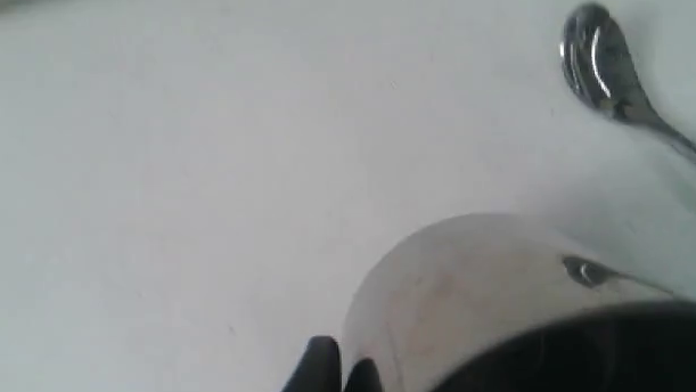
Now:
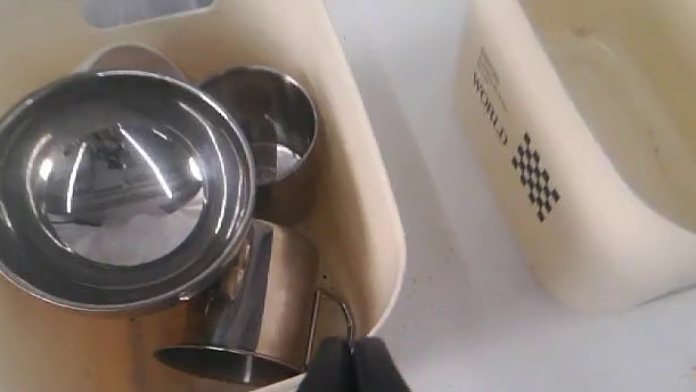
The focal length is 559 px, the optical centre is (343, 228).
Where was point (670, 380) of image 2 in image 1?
out of view
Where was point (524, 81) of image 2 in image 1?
out of view
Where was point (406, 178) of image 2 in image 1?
out of view
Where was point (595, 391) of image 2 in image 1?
out of view
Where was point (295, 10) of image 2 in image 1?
out of view
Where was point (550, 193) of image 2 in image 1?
out of view
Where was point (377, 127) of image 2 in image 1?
out of view
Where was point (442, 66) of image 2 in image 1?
out of view
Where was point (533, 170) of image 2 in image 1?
out of view
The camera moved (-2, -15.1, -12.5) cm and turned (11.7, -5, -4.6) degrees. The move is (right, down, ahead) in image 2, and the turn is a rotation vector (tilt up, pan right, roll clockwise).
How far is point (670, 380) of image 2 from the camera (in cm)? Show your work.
Match in image 1: out of view, so can't triangulate
Depth ≈ 36.5 cm
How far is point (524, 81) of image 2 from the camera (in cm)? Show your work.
Match in image 1: out of view, so can't triangulate
Depth ≈ 30.9 cm
